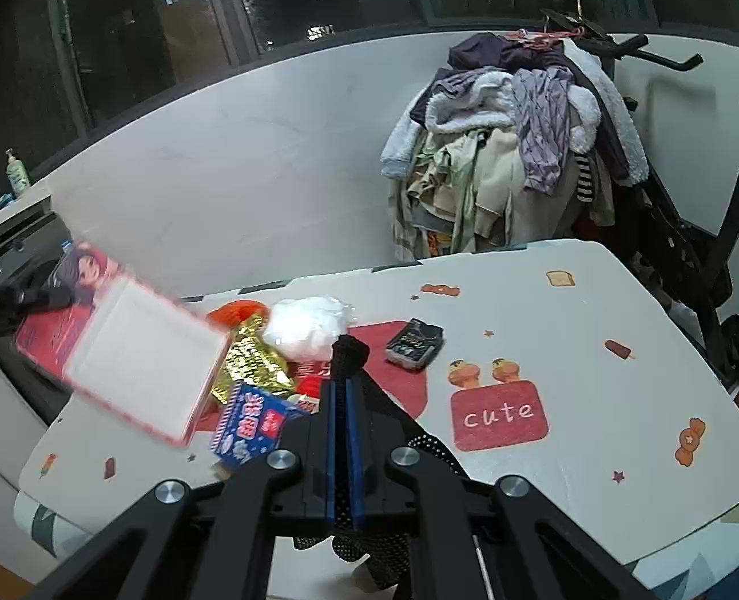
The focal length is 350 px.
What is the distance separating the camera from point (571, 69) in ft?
1.939

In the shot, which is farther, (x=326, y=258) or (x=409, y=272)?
(x=326, y=258)

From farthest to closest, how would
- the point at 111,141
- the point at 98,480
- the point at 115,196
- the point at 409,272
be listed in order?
the point at 115,196 > the point at 111,141 > the point at 409,272 > the point at 98,480

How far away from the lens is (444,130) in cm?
78.4

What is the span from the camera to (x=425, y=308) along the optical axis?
0.490m

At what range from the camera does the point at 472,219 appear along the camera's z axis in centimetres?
75.9

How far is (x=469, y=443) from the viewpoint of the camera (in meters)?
0.299

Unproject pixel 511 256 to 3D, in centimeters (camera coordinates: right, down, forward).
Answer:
(23.8, -7.2, 55.3)

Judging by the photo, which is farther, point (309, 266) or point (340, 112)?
point (309, 266)

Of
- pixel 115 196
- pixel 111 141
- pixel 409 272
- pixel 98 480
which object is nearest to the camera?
pixel 98 480

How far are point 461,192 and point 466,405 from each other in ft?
1.856

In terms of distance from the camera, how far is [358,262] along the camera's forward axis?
1351 millimetres

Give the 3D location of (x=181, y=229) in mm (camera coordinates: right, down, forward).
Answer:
(-688, -265, 1150)

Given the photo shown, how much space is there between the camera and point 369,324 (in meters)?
0.487

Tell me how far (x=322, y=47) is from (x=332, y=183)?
49.9 cm

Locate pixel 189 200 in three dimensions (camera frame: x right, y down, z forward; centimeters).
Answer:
(-63.6, -36.1, 110.6)

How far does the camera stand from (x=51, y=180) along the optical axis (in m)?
0.898

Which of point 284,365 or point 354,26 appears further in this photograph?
point 354,26

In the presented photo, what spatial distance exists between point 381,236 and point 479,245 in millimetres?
592

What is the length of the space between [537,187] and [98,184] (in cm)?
140.9

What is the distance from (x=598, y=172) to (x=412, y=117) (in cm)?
53.5

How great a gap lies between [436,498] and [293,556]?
9.95 inches

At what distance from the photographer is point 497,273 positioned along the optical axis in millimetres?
523
